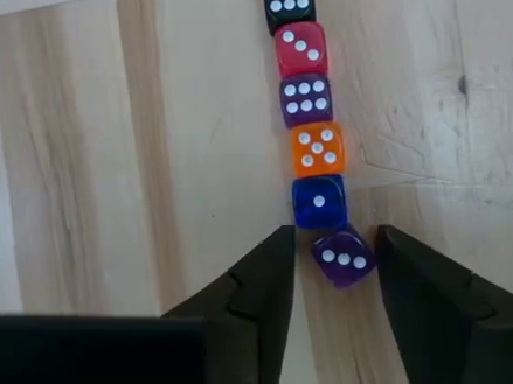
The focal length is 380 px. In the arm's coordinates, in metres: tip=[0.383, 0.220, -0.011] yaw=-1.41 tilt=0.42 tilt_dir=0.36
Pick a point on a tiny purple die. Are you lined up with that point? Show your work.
Tiny purple die: at (342, 259)
Going straight down, the gripper lands at: (339, 239)
Error right in the picture ~ 0.000 m
Error up in the picture ~ -0.004 m
Picture right, in the arm's axes = (cos(yaw), sin(yaw)) = (cos(-1.41), sin(-1.41)) = (0.160, -0.987)
Picture up, in the arm's axes = (-sin(yaw), cos(yaw)) = (0.987, 0.160)
Move = error right * picture right + error up * picture up = 0.000 * (0.160, -0.987) + (-0.004) * (0.987, 0.160) = (-0.004, -0.001) m
New position = tip + move = (0.383, 0.220) + (-0.004, -0.001) = (0.379, 0.219) m
Length of the move = sqrt((-0.004)**2 + (-0.001)**2) = 0.004 m
Lined up (within 0.02 m)? 0.004 < 0.02, so yes
